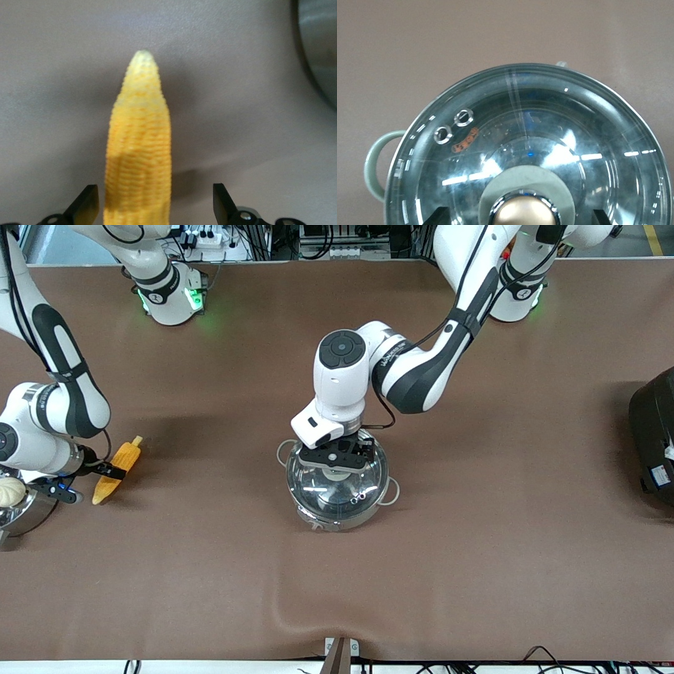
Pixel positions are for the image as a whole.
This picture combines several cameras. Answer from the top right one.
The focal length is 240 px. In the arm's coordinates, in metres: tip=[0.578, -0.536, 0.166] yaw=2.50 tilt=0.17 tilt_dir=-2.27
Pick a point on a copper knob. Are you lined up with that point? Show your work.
Copper knob: pixel (525, 222)
Going straight down, the gripper lands at: (521, 221)
Offset right in the image ≈ 0.003 m
Offset up in the image ≈ 0.007 m
Image right, in the arm's axes = (cos(yaw), sin(yaw)) = (cos(2.50), sin(2.50)) = (-0.801, 0.598)
Image up, in the arm's axes = (-sin(yaw), cos(yaw)) = (-0.598, -0.801)
Move = offset right · image right + offset up · image up = 0.003 · (-0.801, 0.598) + 0.007 · (-0.598, -0.801) = (-0.007, -0.004) m
New position = tip + move = (0.578, -0.536) + (-0.007, -0.004) = (0.571, -0.540) m
Distance to move = √((-0.007)² + (-0.004)²) = 0.008 m
Lined up (within 0.02 m)? 0.008 < 0.02, so yes
